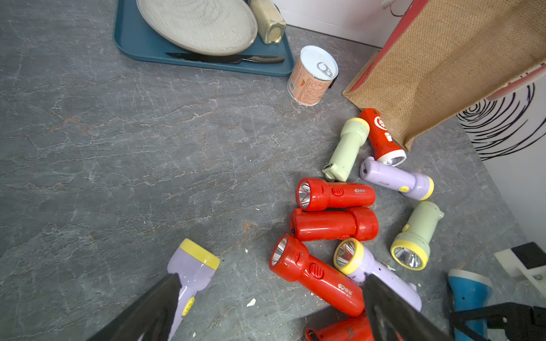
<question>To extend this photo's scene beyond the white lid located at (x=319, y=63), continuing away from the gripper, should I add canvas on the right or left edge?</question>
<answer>right</answer>
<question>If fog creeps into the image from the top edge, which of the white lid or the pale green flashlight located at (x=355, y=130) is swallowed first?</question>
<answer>the white lid</answer>
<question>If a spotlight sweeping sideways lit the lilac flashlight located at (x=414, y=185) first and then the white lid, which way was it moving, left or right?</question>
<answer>left</answer>
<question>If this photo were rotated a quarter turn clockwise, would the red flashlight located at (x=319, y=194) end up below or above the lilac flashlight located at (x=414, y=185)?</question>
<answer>above</answer>
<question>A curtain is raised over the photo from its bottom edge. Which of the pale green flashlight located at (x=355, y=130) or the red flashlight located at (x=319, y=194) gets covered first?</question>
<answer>the red flashlight</answer>
